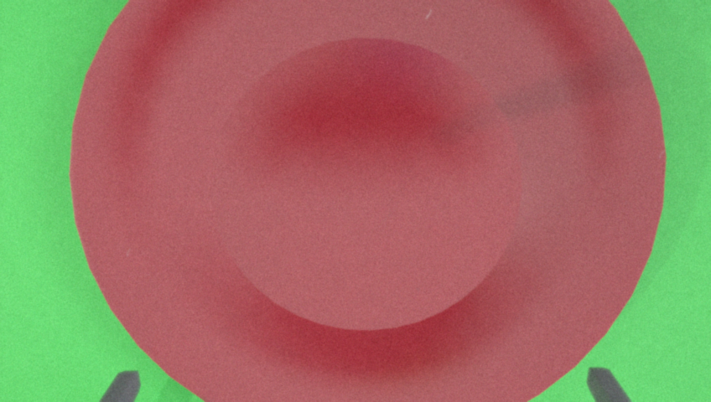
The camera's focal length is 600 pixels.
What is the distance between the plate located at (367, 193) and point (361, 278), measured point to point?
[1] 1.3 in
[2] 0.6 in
1
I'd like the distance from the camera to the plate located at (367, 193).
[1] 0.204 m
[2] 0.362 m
1
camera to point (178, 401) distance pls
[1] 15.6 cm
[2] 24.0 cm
2
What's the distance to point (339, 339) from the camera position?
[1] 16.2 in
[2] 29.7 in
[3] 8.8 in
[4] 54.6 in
3
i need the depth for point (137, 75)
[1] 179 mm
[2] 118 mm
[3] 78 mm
1
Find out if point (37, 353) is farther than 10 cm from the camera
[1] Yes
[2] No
1
